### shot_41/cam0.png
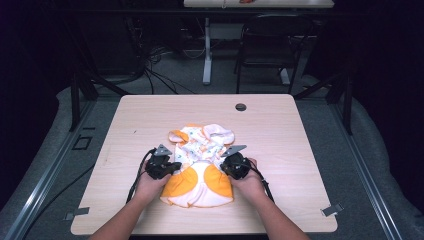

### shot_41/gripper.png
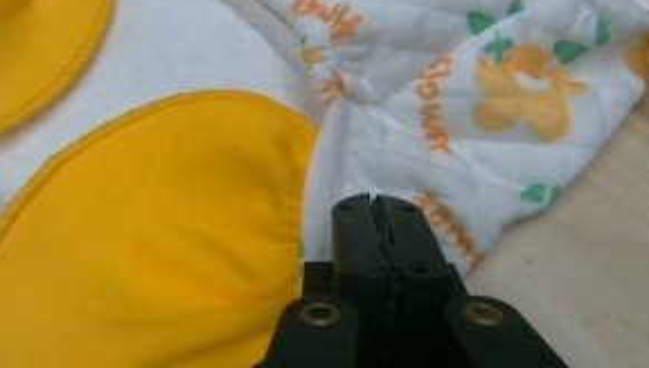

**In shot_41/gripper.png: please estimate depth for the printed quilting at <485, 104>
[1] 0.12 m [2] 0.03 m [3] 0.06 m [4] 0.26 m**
[1] 0.12 m

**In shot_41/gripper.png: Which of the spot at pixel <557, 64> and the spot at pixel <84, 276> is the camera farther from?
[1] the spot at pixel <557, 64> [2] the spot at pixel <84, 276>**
[1] the spot at pixel <557, 64>

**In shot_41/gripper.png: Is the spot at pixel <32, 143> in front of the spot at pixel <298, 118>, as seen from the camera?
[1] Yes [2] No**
[2] No

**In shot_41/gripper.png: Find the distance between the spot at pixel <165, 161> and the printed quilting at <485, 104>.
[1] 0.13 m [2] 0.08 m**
[2] 0.08 m

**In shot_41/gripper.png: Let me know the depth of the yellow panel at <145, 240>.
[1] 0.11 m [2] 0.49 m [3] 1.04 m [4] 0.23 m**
[1] 0.11 m

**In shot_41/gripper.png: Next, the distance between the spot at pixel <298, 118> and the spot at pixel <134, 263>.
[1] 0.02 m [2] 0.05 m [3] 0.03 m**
[2] 0.05 m

